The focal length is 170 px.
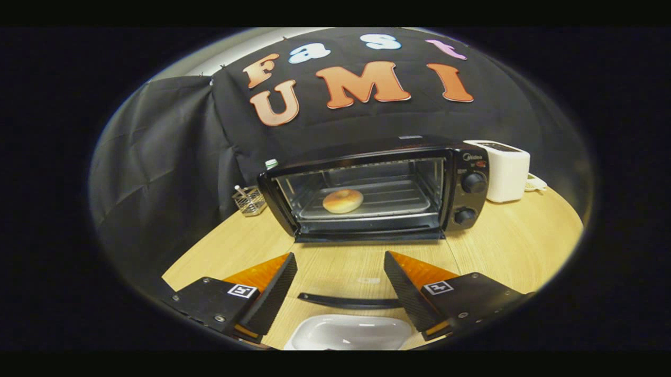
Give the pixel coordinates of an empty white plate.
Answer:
[349,332]

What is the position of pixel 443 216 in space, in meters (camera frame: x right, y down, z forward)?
(0.175, 0.051, 0.232)

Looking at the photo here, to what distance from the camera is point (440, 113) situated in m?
0.524

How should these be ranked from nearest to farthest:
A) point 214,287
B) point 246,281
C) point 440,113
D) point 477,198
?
point 214,287, point 246,281, point 477,198, point 440,113

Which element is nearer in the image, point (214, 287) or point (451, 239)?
point (214, 287)

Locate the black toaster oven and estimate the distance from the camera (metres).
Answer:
[461,173], 0.187 metres

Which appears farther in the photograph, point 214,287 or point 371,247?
point 371,247

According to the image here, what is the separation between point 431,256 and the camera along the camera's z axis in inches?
9.22

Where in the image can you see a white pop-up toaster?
(505, 169)

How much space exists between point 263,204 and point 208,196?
0.528 meters

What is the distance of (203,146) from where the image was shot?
755 millimetres

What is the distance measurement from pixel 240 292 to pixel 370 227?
0.255 m

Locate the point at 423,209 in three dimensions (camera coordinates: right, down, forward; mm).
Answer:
(153, 42, 268)

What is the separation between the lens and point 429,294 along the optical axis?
61mm

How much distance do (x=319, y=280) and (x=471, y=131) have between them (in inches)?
31.85

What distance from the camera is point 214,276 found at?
10.79 inches

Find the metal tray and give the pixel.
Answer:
(398, 199)

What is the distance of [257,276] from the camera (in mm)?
94

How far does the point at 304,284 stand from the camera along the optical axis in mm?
244

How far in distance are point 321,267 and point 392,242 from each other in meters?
0.145

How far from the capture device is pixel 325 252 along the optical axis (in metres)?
0.317

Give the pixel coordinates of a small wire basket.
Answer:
(249, 200)
